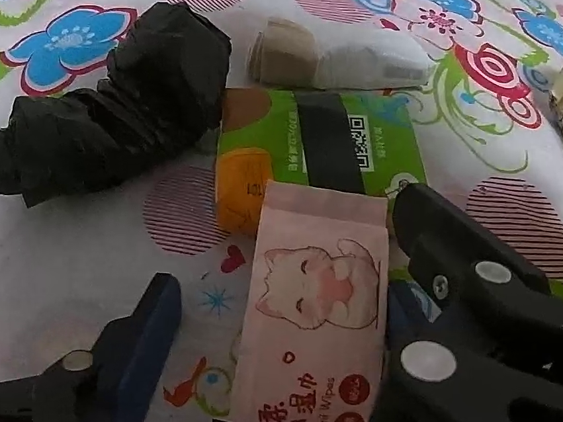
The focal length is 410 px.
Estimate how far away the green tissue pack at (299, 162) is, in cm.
14.1
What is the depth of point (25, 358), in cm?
10.4
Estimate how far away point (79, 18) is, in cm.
22.6
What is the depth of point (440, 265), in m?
0.082
